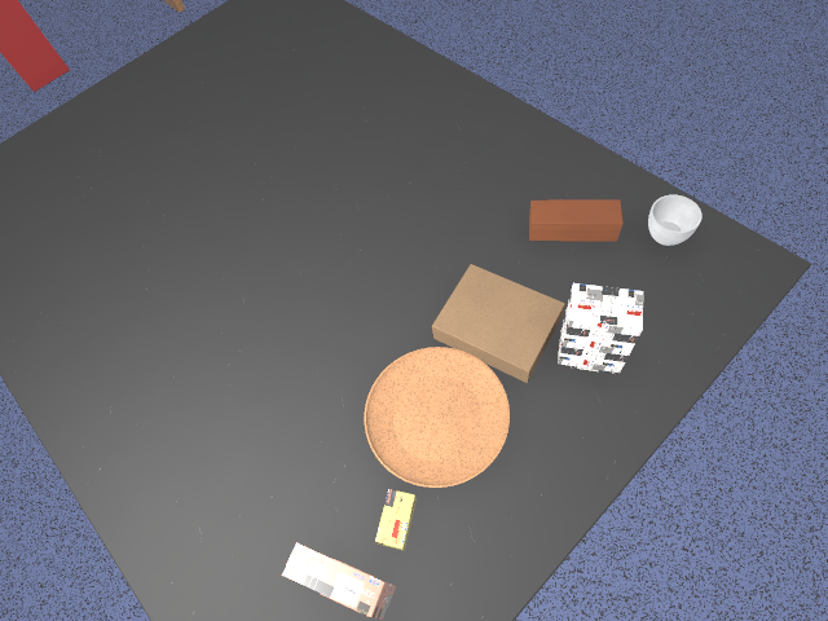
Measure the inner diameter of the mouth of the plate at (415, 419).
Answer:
178 mm
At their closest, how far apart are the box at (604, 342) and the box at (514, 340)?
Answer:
8 mm
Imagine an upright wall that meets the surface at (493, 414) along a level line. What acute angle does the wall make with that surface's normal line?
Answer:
22 deg
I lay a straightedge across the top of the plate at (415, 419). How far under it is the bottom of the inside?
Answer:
17 mm
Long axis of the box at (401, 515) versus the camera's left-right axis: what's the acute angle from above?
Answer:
76 deg
